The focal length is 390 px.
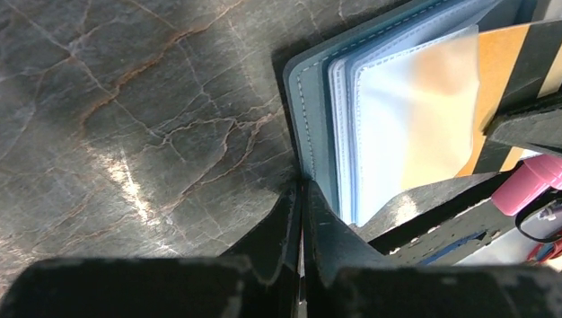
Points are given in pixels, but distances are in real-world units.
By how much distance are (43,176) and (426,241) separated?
0.254 meters

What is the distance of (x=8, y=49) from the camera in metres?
0.074

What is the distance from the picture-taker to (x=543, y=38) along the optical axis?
11.7cm

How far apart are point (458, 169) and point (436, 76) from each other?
60 mm

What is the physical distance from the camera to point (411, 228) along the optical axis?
25.8cm

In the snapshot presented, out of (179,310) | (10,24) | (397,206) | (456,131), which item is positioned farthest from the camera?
(397,206)

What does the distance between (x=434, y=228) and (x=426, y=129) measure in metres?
0.158

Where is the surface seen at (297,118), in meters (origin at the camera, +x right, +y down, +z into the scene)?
(0.005, -0.013, 0.119)

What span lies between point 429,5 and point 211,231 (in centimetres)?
10.7

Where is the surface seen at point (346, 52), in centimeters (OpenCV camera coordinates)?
(1.9, -3.0, 10.6)

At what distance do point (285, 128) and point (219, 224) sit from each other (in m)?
0.047

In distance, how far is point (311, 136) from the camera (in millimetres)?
127

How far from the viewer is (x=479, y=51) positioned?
4.59 inches

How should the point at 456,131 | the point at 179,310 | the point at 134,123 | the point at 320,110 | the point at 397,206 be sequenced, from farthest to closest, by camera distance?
the point at 397,206, the point at 456,131, the point at 320,110, the point at 134,123, the point at 179,310

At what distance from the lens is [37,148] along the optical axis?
0.092 m

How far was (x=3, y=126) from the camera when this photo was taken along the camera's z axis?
0.085 metres

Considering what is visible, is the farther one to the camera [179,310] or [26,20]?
[26,20]

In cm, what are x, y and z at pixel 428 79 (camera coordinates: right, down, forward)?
(4.6, -2.5, 11.7)

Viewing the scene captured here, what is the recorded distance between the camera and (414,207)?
22.3 centimetres

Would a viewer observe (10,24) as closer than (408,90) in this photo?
Yes

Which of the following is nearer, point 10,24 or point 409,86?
point 10,24

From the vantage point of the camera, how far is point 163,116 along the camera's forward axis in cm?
10.0

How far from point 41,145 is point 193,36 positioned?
0.043 meters
